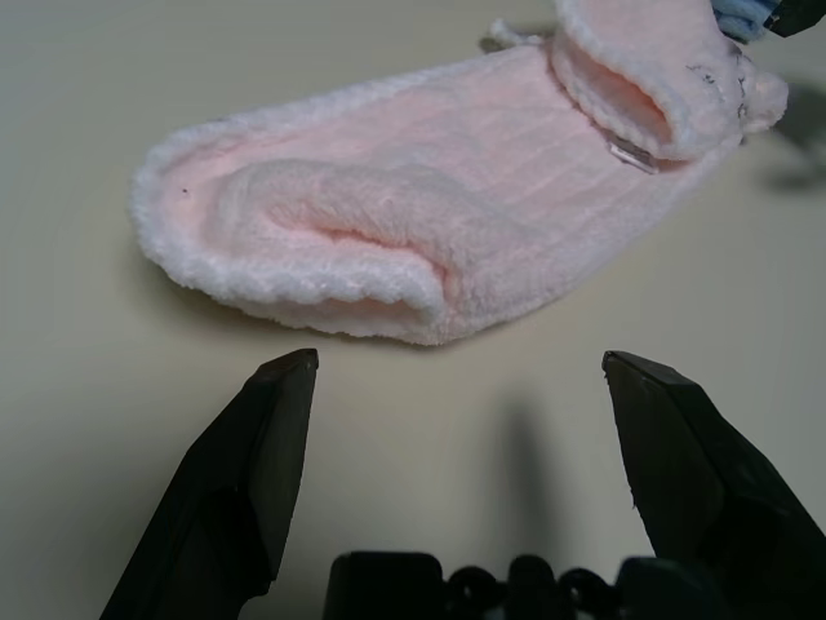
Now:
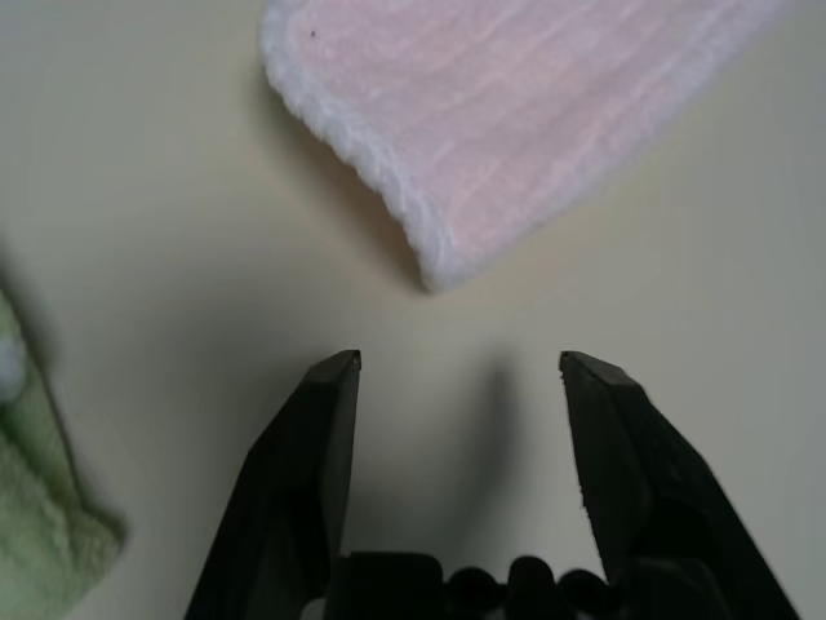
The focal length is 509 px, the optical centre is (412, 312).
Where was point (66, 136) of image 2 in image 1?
out of view
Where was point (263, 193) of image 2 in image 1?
[65, 316]
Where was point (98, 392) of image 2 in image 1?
out of view
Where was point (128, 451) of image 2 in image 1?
out of view
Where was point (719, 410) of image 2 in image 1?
out of view
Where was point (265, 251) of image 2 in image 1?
[37, 384]
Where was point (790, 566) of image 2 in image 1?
out of view
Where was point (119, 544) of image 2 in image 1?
out of view
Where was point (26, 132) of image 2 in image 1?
out of view
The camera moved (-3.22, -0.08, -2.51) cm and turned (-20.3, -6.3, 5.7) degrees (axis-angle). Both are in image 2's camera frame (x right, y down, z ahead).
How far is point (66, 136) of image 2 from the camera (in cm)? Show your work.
Same point in image 1: out of view, so can't triangulate
Estimated depth: about 16.2 cm
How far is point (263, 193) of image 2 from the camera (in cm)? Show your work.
Same point in image 1: (65, 316)
Lens distortion: small
Corrected for the turn = (65, 316) rotated by (20.3, 6.3, -5.7) degrees = (121, 167)
Disparity in x = 121 - 263 = -142 px
Pixels from centre = 121 - 412 = -291 px
Depth = (focal length * move right - pixels from centre * move ahead) / disparity = (509 * (-3.22) - (-291) * (-2.51)) / (-142) = (-1638.98 - 730.41) / (-142) = -2369.39 / (-142) = 16.7 cm
